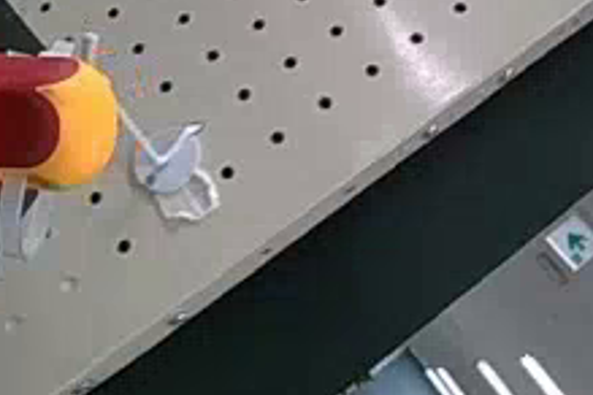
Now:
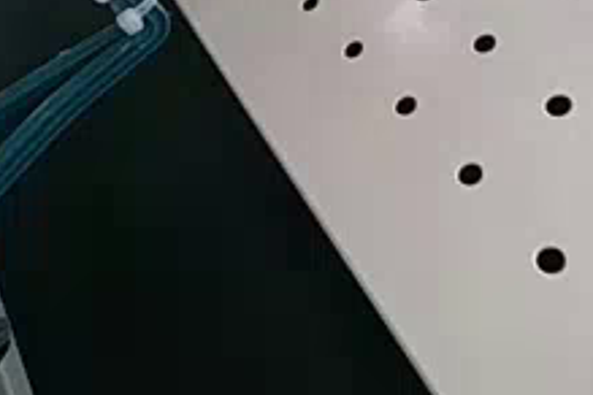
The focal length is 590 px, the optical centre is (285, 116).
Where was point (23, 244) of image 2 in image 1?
out of view
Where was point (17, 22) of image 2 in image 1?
out of view
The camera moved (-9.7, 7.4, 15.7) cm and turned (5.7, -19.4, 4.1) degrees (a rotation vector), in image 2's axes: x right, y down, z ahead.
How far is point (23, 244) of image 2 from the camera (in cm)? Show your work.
In image 1: out of view, so can't triangulate
Depth ≈ 25.6 cm
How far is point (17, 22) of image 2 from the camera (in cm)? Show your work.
In image 1: out of view, so can't triangulate
Depth ≈ 33.1 cm
